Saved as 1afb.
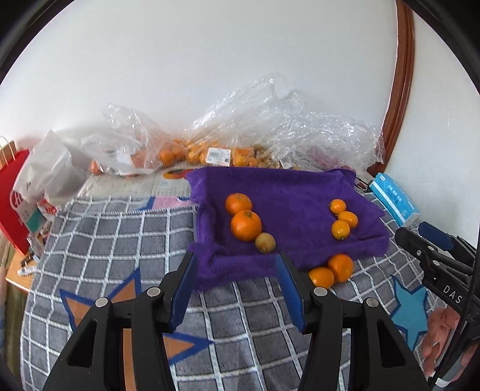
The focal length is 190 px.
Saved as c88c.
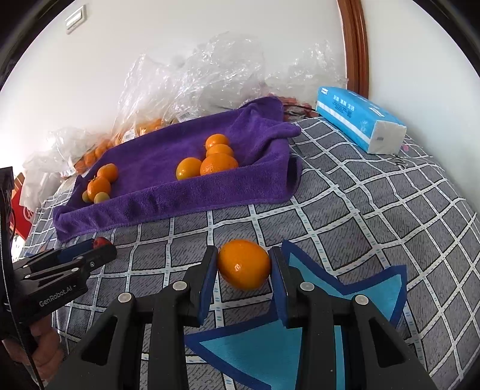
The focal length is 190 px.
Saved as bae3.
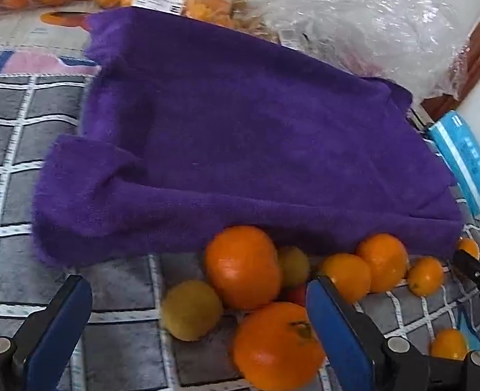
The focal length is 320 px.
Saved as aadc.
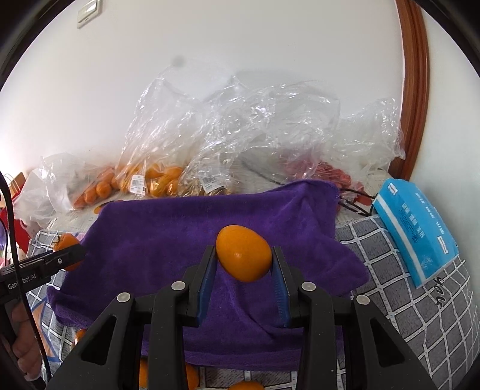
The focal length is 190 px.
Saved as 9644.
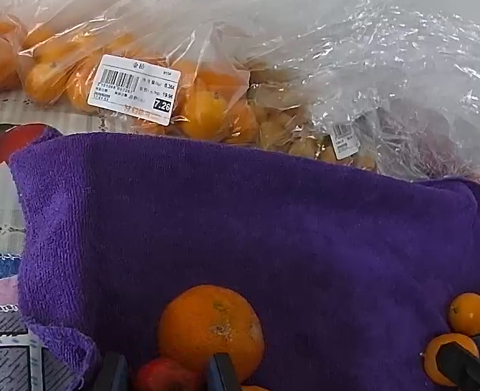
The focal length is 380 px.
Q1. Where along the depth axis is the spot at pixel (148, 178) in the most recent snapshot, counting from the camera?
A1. 0.177 metres

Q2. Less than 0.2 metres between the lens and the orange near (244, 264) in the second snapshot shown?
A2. yes

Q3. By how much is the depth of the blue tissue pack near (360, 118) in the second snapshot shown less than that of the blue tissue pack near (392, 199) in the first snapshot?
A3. 0.150 metres

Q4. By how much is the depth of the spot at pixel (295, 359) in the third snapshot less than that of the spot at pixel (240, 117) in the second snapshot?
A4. 0.179 metres

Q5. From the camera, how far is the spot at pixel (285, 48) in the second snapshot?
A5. 0.351 metres

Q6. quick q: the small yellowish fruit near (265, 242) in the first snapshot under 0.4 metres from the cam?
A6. yes

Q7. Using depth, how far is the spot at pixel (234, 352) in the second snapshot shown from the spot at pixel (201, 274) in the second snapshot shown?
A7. 0.058 metres

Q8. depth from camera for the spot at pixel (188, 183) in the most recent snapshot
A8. 0.190 metres

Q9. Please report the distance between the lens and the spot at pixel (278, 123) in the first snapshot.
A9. 0.403 metres

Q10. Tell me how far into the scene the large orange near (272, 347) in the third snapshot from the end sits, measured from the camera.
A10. 0.119 metres

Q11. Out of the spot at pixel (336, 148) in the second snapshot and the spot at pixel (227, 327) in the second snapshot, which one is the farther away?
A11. the spot at pixel (336, 148) in the second snapshot

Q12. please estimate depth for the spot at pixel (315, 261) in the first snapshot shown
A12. 0.218 metres

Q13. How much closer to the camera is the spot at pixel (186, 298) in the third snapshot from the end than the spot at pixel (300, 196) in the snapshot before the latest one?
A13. 0.112 metres

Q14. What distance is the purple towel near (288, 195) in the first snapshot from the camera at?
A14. 0.353 metres

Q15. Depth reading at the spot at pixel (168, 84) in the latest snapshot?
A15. 0.232 metres

